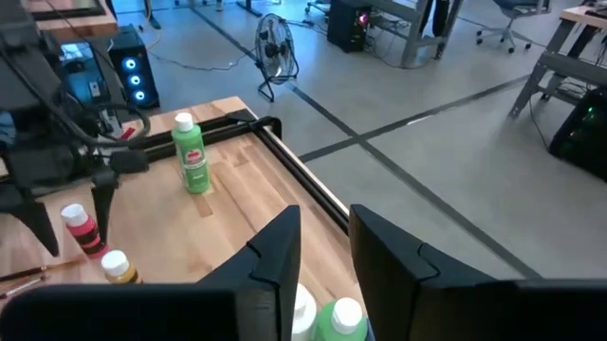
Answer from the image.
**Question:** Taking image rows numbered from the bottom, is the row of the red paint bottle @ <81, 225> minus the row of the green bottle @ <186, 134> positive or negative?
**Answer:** negative

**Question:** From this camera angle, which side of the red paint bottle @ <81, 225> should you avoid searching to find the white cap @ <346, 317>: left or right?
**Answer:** left

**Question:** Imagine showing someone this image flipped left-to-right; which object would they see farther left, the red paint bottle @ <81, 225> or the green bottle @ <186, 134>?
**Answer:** the green bottle

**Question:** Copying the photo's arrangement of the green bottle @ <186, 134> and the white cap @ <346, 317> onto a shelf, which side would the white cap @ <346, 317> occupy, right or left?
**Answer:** right

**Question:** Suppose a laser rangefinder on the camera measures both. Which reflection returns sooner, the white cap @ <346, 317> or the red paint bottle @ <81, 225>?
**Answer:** the white cap

